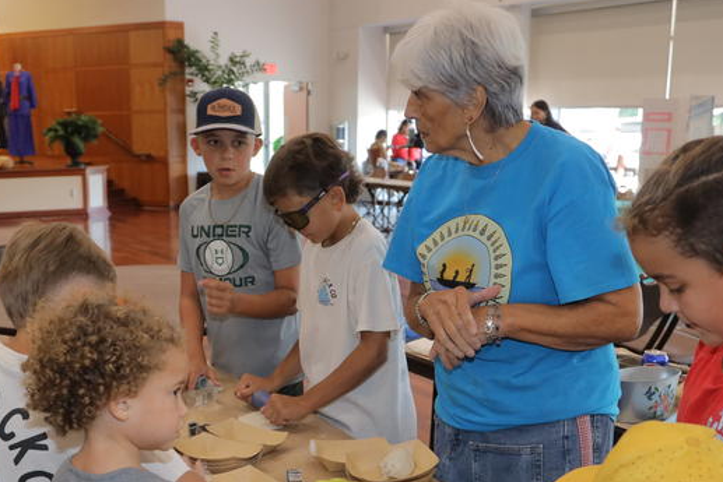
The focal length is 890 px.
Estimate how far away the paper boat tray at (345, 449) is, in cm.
201.6
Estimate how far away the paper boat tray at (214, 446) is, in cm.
204.3
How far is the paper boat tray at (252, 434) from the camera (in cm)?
215.0
